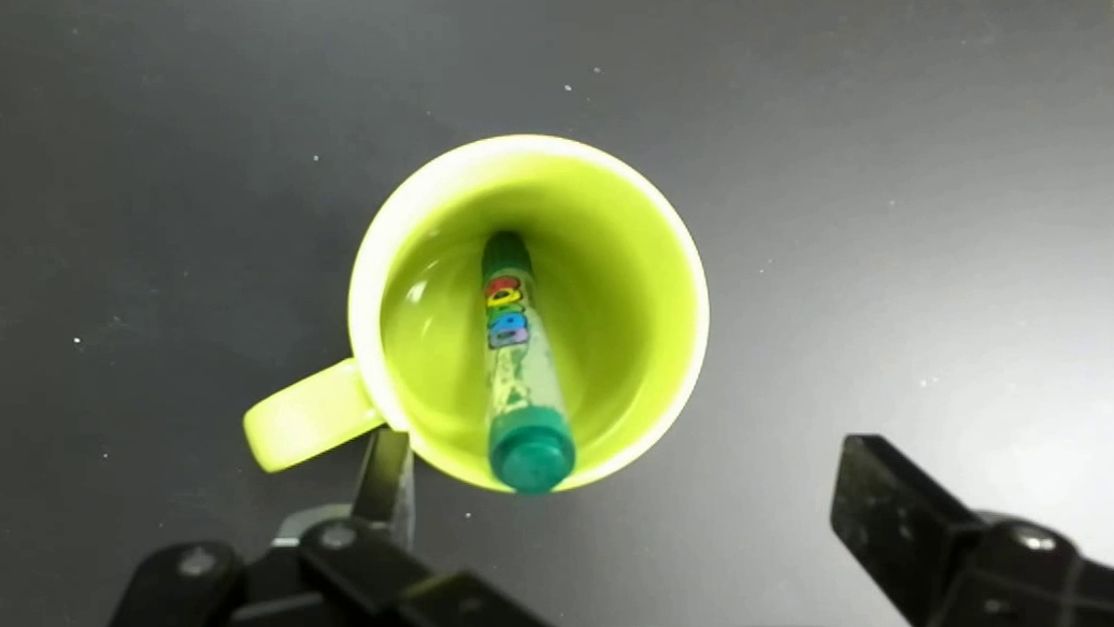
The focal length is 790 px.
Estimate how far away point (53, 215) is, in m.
0.270
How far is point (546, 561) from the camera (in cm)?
28.0
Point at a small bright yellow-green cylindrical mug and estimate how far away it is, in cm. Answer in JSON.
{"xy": [536, 185], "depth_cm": 20.7}
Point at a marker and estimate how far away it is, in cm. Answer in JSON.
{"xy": [526, 413], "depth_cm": 17.2}
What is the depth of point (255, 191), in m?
0.277
